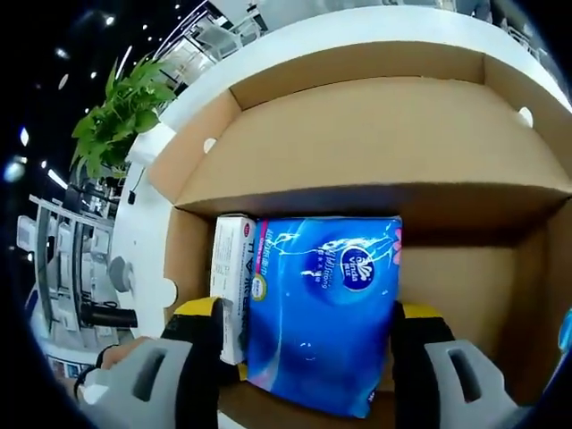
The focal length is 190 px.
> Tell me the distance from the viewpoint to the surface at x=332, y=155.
around 8.9 cm
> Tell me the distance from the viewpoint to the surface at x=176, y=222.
around 13.9 cm
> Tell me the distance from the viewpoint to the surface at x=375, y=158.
around 7.7 cm
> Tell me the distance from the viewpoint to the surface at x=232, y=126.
around 18.6 cm
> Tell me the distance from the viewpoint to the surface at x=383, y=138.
around 8.3 cm
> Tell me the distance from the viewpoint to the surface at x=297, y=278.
around 10.2 cm
